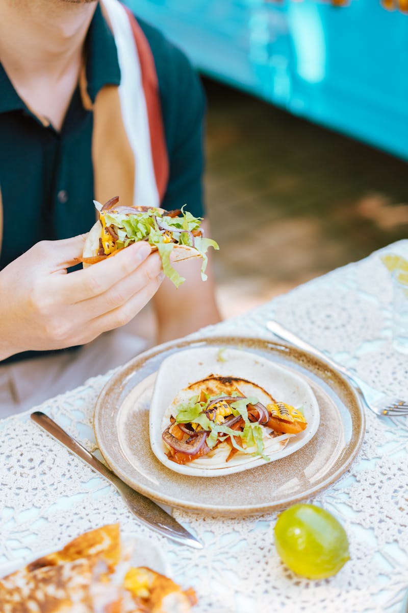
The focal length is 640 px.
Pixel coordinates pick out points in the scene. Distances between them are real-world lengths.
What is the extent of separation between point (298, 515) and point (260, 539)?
80mm

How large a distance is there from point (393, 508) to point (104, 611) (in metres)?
0.36

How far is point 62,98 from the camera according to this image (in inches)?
54.3

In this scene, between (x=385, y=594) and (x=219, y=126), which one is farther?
(x=219, y=126)

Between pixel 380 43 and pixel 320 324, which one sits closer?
pixel 320 324

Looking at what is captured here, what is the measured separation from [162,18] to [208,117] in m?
0.78

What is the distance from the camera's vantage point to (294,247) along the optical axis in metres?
3.10

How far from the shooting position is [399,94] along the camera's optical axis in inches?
110

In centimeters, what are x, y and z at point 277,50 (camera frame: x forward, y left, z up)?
(343, -40, 138)

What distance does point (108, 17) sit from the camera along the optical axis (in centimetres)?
145

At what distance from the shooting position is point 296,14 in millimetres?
3207

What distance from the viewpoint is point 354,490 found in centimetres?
80

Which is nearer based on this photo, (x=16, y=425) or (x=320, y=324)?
(x=16, y=425)

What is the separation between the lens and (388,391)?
985mm

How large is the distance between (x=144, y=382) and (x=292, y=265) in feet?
6.82

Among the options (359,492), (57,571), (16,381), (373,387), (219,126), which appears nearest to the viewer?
(57,571)

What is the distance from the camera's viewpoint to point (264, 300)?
2.68m

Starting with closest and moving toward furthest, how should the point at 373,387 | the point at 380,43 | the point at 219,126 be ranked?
the point at 373,387
the point at 380,43
the point at 219,126

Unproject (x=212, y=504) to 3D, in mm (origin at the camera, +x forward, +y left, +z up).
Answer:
(730, -10, -227)

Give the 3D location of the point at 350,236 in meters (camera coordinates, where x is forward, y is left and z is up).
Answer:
(3.14, -0.72, 0.35)

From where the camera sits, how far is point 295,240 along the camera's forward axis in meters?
3.14

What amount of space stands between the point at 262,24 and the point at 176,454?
3214 mm

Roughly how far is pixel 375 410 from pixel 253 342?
0.75ft
